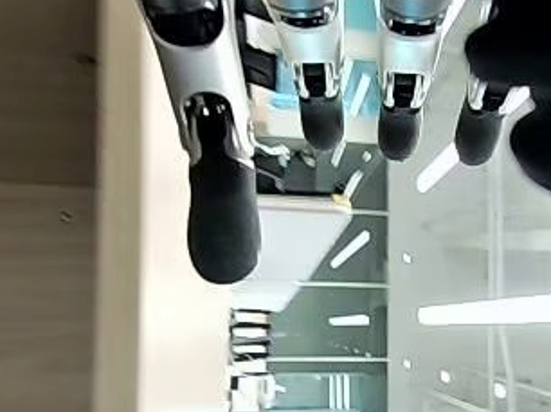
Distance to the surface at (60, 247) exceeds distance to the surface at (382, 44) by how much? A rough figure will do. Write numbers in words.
three hundred eighty-three millimetres
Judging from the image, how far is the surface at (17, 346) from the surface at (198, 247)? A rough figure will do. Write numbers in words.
four hundred seventy millimetres
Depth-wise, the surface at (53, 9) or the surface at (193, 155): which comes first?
the surface at (193, 155)
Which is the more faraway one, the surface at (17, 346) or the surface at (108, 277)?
the surface at (17, 346)
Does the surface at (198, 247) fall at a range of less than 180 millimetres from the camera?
yes
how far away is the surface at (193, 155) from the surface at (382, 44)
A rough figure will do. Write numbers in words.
sixty-eight millimetres
